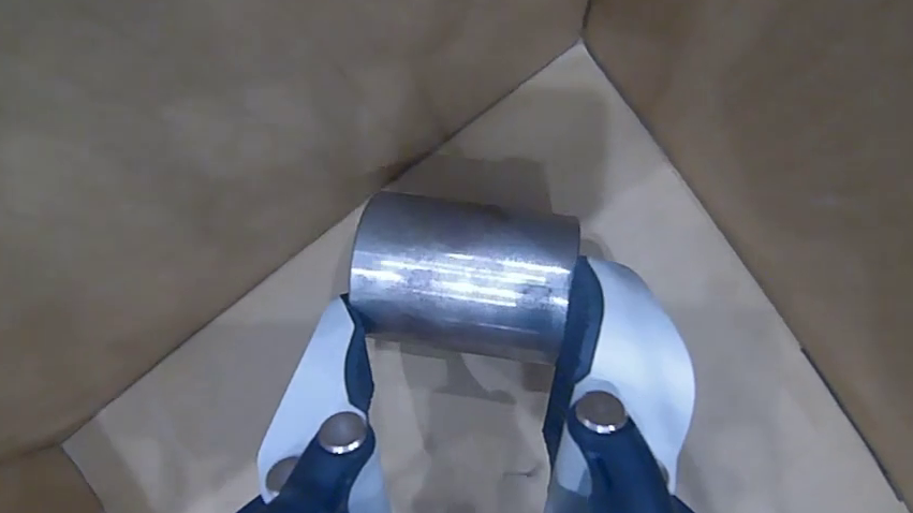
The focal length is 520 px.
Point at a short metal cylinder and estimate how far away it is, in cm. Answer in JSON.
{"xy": [464, 286], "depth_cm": 12.4}
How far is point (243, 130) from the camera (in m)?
0.088
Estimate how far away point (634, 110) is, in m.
0.154
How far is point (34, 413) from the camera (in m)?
0.137
